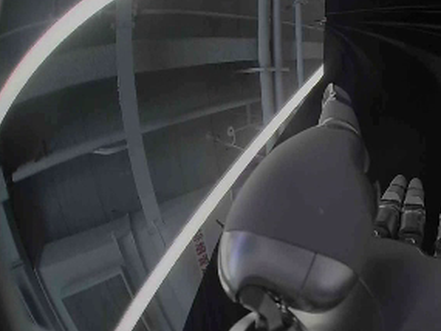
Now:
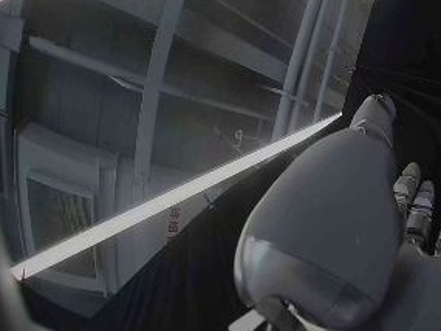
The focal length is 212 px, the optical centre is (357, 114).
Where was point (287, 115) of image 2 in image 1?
[271, 89]
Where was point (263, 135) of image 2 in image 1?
[255, 119]
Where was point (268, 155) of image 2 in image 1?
[264, 141]
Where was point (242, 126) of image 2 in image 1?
[231, 121]
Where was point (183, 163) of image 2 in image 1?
[188, 185]
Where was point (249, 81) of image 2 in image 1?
[224, 72]
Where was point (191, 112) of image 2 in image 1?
[178, 134]
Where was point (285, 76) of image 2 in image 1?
[257, 51]
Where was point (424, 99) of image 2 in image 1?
[407, 29]
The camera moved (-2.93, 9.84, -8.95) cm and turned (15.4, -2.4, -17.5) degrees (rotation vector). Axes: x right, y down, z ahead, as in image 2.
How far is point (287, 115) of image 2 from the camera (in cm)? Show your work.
Match in image 1: (271, 89)
Lens distortion: too large to triangulate
Depth ≈ 242.3 cm
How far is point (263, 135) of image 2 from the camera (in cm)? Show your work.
Match in image 1: (255, 119)
Lens distortion: too large to triangulate
Depth ≈ 264.6 cm
